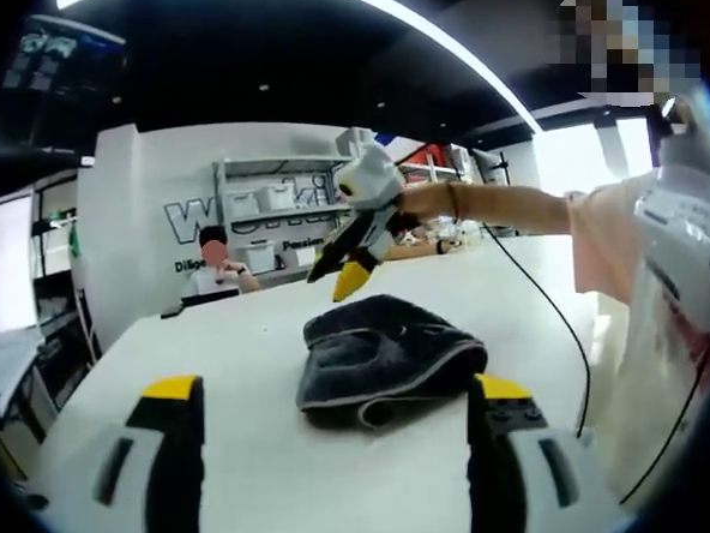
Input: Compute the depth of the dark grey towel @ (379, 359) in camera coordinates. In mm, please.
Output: I'd estimate 244 millimeters.
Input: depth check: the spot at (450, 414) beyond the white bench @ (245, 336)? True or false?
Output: False.
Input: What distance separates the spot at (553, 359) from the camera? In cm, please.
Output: I'd estimate 23.9 centimeters.
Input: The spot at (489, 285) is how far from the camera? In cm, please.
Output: That's 62.9 centimeters.
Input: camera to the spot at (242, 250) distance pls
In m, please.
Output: Maybe 2.305 meters.
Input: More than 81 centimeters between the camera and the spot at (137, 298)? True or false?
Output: True.
